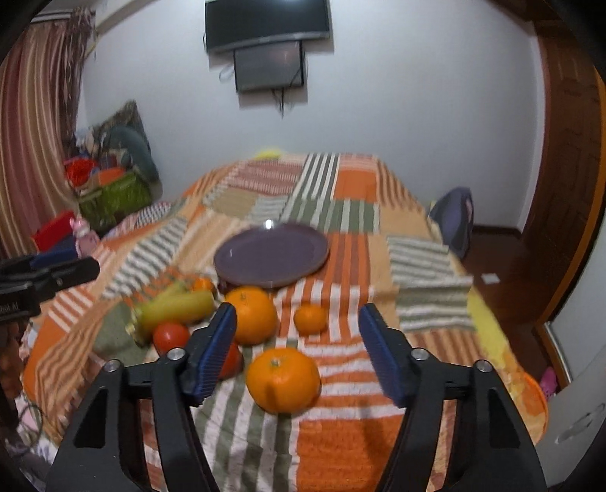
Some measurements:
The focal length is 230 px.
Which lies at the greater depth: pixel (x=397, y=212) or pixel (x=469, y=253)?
pixel (x=469, y=253)
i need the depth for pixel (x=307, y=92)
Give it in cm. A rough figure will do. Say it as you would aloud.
one hundred thirteen centimetres
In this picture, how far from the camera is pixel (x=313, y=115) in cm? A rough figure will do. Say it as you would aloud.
one hundred twenty centimetres
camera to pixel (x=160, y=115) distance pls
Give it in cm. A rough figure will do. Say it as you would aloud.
one hundred twenty-two centimetres
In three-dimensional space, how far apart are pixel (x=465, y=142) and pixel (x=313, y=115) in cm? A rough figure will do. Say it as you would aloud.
one hundred two centimetres
